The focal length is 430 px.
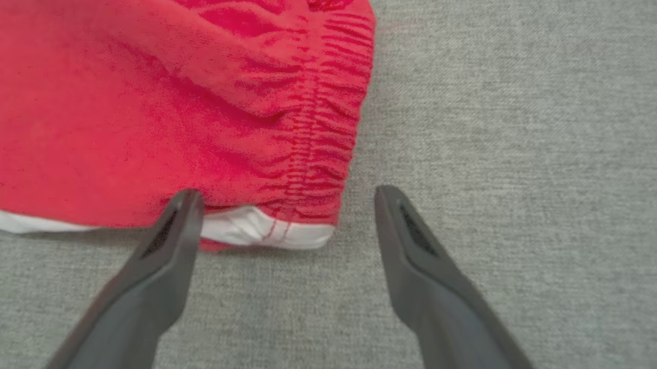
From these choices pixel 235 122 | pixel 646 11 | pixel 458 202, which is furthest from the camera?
pixel 646 11

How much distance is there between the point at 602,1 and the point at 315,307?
0.491ft

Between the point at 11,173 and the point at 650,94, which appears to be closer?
the point at 11,173

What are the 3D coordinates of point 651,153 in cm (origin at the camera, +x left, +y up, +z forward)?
(-9.6, 1.0, 13.9)

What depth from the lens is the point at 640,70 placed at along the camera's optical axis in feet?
0.495

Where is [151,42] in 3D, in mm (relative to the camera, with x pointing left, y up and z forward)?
(49, 40, 112)

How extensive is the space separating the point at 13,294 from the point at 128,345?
9.5 centimetres

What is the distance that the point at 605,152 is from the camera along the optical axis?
14.0 centimetres

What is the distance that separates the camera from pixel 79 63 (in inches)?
4.78

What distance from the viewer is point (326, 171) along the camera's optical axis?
113mm

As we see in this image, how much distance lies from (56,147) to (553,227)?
14.9 centimetres

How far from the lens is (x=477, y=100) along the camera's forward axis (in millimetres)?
148

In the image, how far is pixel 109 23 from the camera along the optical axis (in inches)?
4.53

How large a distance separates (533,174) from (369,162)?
0.048 meters

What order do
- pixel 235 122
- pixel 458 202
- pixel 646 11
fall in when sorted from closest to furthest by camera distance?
pixel 235 122 < pixel 458 202 < pixel 646 11

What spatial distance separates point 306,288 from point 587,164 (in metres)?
0.092

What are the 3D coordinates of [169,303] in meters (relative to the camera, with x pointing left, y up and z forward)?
(0.032, -0.024, 0.083)

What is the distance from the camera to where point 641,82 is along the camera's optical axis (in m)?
0.149

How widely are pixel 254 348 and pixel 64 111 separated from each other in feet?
0.302

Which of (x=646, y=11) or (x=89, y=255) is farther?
(x=646, y=11)

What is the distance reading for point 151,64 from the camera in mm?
118

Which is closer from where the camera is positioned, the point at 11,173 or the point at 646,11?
the point at 11,173

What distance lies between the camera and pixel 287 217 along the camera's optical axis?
0.114 meters
